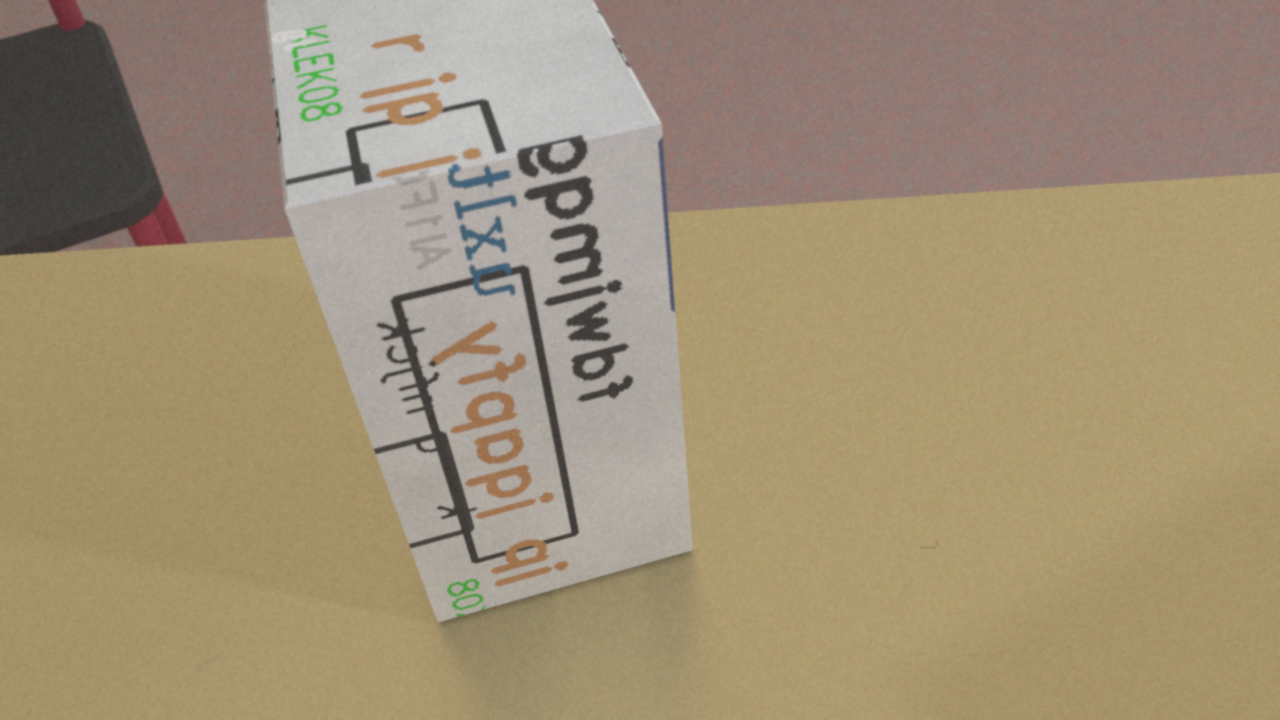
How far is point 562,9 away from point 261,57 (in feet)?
6.972

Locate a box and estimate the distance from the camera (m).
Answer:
[491,280], 0.204 m

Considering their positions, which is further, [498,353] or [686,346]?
[686,346]

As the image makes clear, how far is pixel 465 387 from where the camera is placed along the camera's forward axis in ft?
0.720

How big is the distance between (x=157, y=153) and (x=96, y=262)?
68.06 inches

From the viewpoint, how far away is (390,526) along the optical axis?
0.290 m

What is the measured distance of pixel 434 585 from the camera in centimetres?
25.8

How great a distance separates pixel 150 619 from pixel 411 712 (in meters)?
0.074

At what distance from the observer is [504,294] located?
0.207 metres

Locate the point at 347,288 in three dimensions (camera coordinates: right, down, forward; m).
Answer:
(-0.051, -0.012, 0.196)

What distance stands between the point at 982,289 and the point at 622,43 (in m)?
1.850

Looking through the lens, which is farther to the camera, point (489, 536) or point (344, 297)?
point (489, 536)

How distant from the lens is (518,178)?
0.191 metres

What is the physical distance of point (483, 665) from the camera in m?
0.260

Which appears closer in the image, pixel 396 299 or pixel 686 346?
pixel 396 299

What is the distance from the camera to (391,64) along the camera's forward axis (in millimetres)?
210

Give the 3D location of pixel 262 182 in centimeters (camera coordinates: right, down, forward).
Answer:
(-62.1, -29.2, 186.2)

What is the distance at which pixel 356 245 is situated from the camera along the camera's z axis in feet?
0.625
